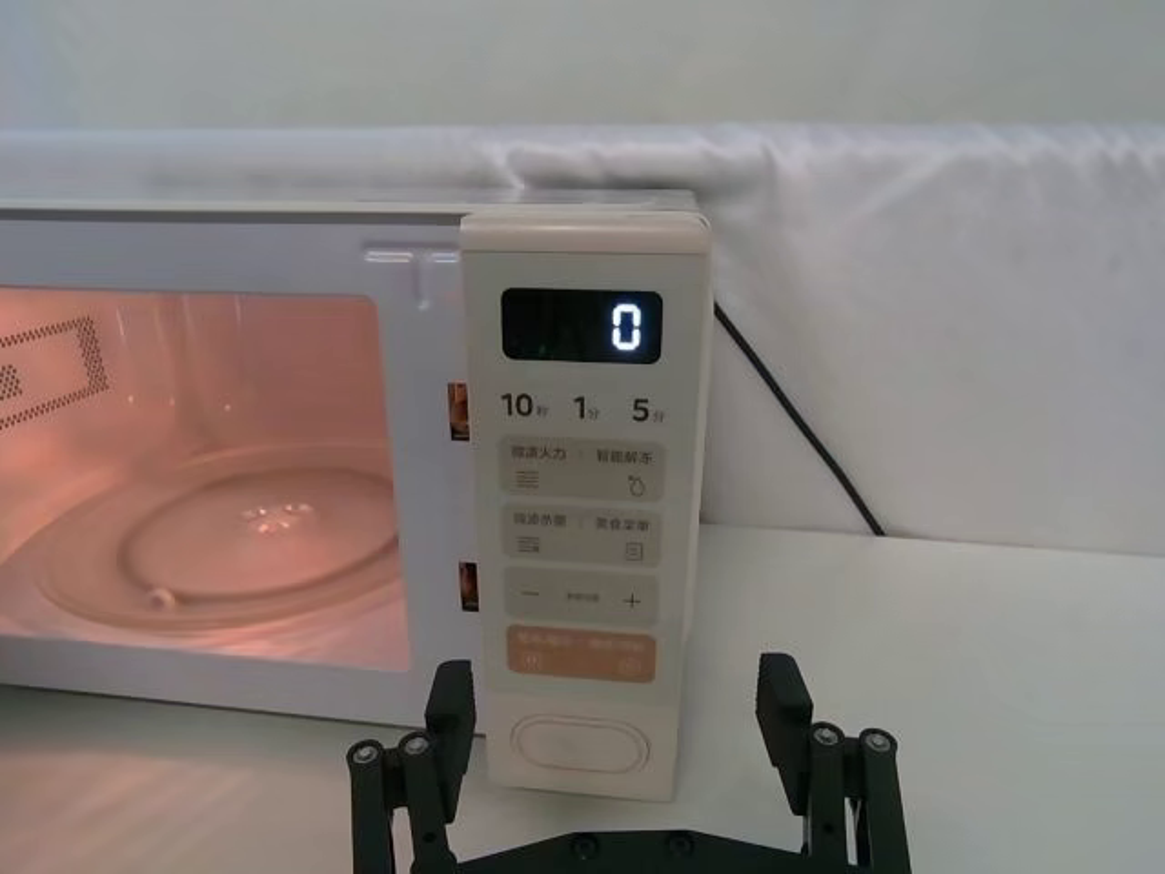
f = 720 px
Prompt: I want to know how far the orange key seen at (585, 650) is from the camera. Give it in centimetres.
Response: The depth is 27.4 centimetres.

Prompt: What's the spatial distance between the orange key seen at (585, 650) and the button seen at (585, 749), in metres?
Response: roughly 0.049 metres

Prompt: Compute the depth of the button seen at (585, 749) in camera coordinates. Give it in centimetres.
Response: Close to 29.2 centimetres.

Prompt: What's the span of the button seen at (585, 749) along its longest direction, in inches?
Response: Roughly 2.2 inches.

